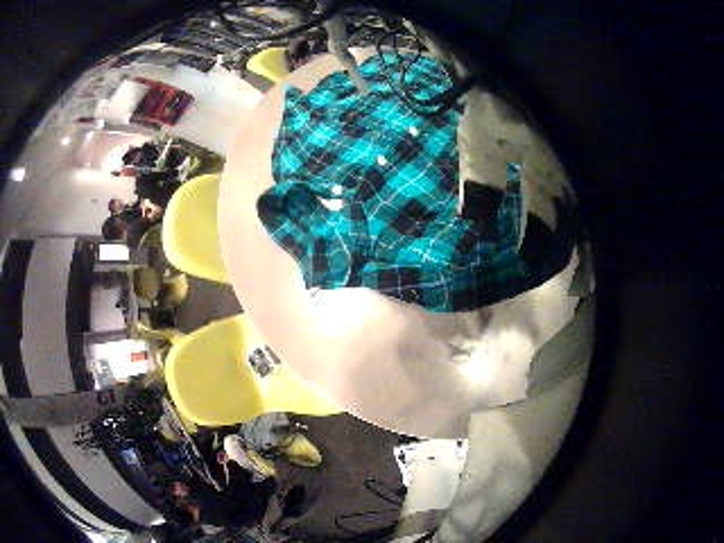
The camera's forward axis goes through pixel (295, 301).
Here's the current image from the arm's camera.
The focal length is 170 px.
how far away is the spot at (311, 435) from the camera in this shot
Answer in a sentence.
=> Seen from the camera, the spot at (311, 435) lies at a depth of 117.7 cm.
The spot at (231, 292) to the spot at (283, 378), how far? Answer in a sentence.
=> The real-world distance between the spot at (231, 292) and the spot at (283, 378) is approximately 126.3 cm.
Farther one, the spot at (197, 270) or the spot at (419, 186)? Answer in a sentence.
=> Looking at the spot at (197, 270) and the spot at (419, 186), the one further back is the spot at (197, 270).
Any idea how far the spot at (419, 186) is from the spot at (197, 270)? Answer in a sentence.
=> From the spot at (419, 186) to the spot at (197, 270) it is 53.9 cm.
